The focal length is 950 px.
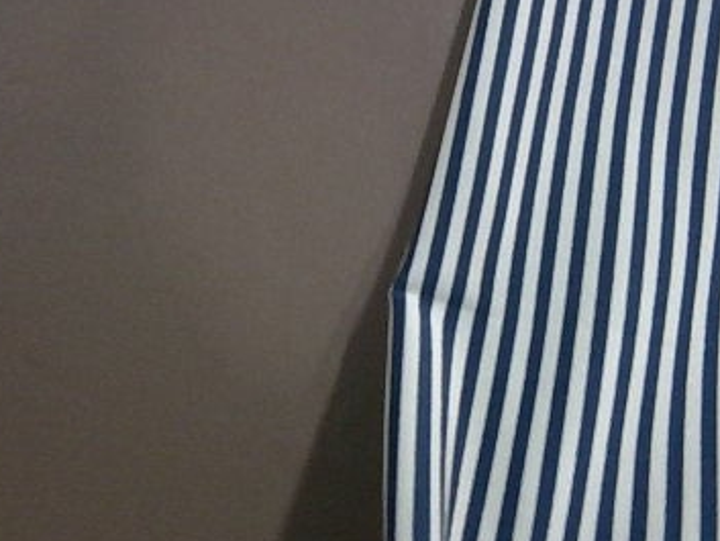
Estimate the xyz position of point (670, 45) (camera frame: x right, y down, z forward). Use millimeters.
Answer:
(74, -54, 226)

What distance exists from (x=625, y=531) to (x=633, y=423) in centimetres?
2.3

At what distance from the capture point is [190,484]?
0.210 metres

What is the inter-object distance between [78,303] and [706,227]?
14.6cm

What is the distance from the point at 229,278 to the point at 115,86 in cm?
5.3

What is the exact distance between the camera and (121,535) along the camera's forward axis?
0.685 feet

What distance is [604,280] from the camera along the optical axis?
8.53 inches

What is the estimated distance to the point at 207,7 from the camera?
226 mm

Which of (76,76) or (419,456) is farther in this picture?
(76,76)

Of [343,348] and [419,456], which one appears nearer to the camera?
[419,456]

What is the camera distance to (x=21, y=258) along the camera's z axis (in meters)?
0.217

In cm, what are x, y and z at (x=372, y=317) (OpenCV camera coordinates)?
(0.3, 1.1, 21.6)

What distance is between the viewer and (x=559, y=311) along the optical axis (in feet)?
0.706

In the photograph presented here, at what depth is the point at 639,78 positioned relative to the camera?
224 mm

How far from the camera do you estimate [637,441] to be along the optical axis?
21.1cm

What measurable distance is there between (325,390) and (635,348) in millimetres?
71

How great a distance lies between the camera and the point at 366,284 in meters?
0.217

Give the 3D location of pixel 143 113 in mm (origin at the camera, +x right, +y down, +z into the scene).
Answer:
(-51, -37, 222)

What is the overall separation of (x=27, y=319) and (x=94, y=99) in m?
0.054
